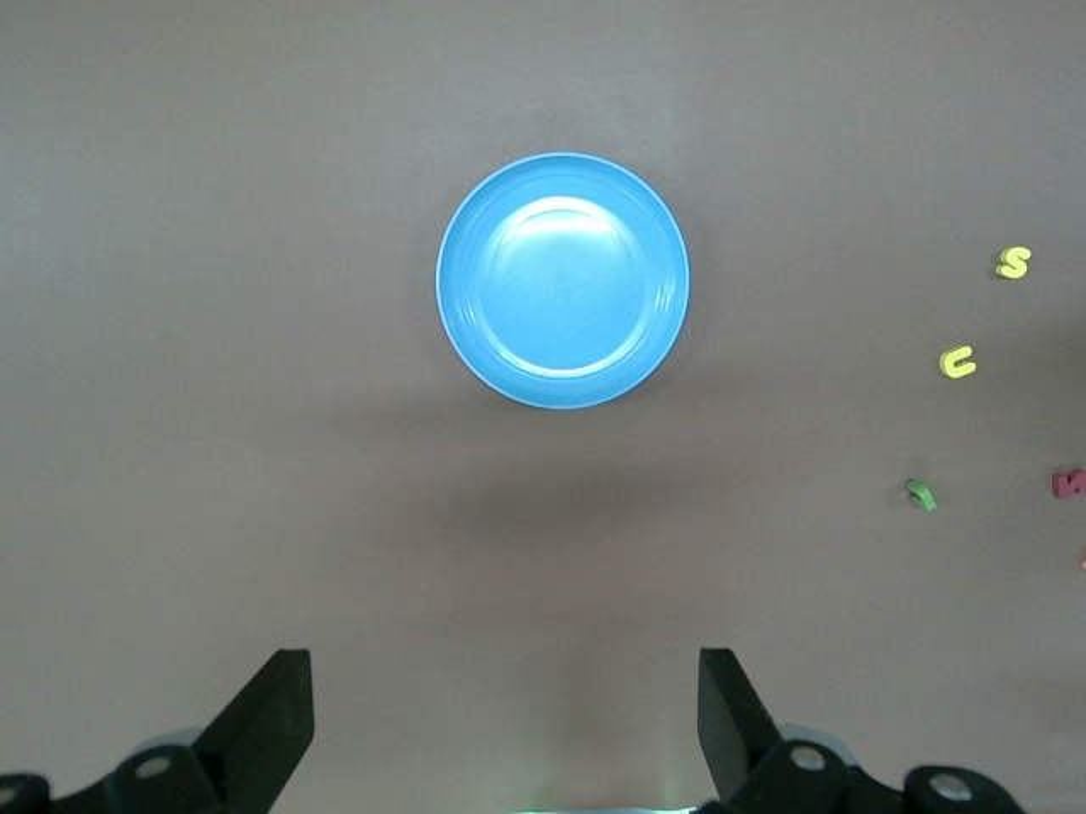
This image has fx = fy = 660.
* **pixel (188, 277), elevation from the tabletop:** 0.000 meters
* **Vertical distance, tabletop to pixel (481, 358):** 0.017 meters
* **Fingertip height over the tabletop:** 0.402 meters
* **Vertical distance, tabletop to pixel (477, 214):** 0.016 meters
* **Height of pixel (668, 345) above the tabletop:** 0.023 meters
